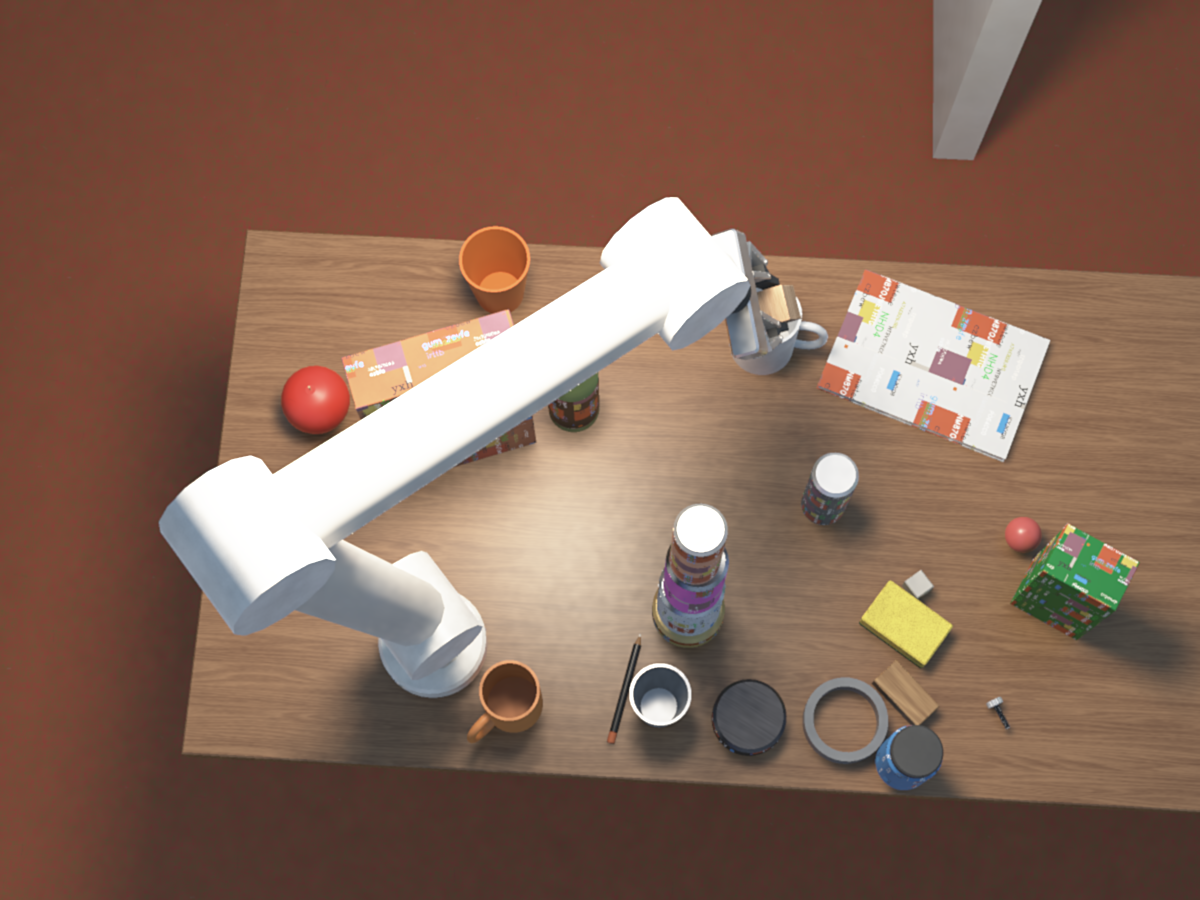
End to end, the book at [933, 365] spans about 0.24 metres.
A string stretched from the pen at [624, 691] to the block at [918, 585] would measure 0.37 metres.
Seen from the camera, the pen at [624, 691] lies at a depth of 2.09 metres.
